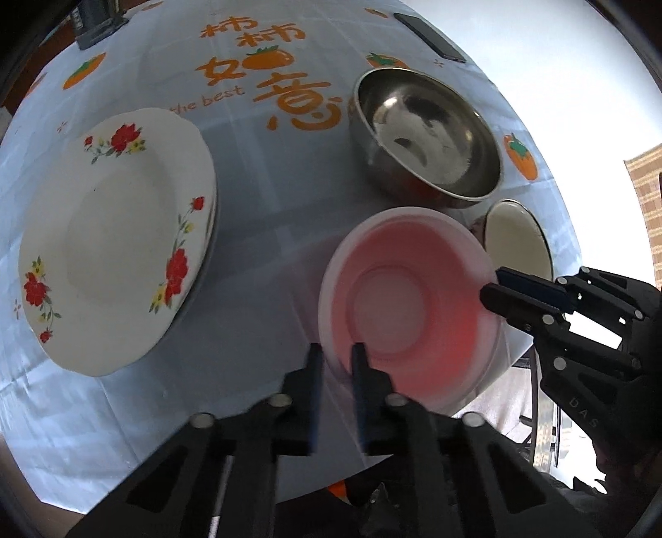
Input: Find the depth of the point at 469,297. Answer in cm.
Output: Depth: 15.3 cm.
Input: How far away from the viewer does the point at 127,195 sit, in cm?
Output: About 12.6 cm from the camera.
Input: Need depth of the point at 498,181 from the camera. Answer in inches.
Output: Depth: 5.8 in.
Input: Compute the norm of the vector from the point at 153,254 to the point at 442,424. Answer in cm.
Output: ~17.3 cm
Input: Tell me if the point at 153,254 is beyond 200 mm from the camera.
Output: No
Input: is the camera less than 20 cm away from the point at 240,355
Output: Yes
